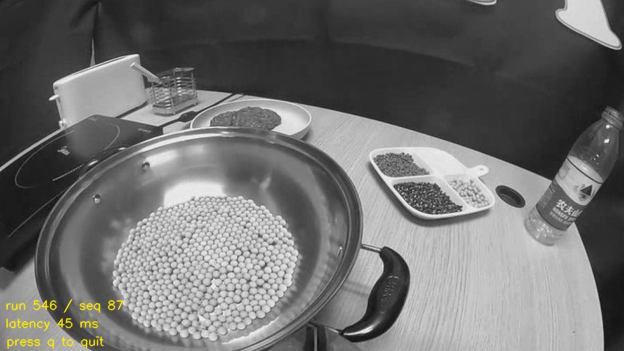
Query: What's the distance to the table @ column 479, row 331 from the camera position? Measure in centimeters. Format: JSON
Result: {"value_cm": 17.7}
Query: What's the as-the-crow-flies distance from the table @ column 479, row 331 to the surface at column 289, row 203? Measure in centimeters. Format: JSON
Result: {"value_cm": 22.7}
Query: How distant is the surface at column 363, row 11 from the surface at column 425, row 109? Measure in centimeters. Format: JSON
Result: {"value_cm": 27.5}
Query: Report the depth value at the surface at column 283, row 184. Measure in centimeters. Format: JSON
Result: {"value_cm": 27.4}
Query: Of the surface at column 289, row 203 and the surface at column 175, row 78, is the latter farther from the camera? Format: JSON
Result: {"value": true}
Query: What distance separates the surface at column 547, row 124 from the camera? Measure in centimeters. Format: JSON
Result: {"value_cm": 42.4}
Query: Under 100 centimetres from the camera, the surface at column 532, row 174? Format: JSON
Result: {"value": true}
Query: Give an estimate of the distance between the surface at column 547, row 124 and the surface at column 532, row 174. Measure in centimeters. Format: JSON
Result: {"value_cm": 13.0}
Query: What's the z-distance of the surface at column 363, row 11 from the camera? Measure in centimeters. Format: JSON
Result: {"value_cm": 48.9}
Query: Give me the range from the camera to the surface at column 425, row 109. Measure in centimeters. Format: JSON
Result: {"value_cm": 54.4}
